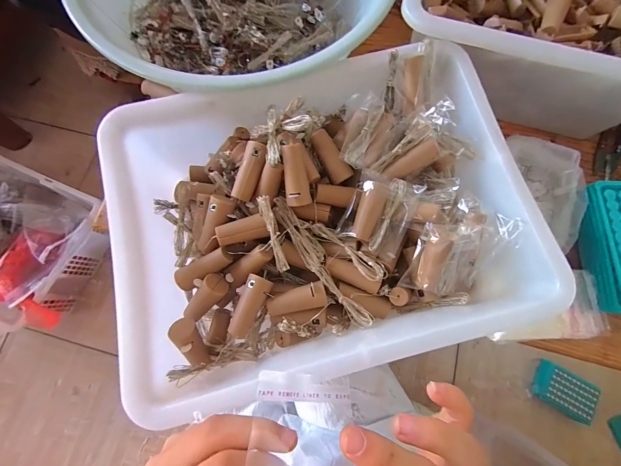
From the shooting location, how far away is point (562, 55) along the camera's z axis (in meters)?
0.27

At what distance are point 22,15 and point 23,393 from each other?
1.06 meters

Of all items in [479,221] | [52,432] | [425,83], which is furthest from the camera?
[52,432]

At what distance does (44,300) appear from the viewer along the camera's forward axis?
2.255ft

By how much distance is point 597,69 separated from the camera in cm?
26.6

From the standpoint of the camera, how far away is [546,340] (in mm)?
297

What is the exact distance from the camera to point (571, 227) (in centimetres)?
30.2

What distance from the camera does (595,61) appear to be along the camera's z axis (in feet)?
0.86

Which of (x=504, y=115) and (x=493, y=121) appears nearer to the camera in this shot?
(x=493, y=121)

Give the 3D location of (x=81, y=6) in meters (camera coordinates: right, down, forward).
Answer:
(-0.208, -0.206, 0.268)

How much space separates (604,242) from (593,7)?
233mm

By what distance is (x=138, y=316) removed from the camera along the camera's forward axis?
21.4cm

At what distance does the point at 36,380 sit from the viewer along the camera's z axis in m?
0.78

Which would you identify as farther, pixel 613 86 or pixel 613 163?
pixel 613 163

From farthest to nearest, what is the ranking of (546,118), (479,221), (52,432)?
1. (52,432)
2. (546,118)
3. (479,221)

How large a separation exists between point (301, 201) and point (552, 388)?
2.911 ft

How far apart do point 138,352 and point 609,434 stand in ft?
3.64

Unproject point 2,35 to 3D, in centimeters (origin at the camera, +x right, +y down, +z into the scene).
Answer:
(-88.7, -56.9, 85.1)

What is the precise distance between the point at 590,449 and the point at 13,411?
146.3cm

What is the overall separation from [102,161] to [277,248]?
15.7cm

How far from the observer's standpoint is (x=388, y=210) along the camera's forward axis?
25.4cm

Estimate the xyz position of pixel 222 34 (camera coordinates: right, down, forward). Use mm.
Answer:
(-97, -217, 325)

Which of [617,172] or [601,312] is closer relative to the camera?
[601,312]
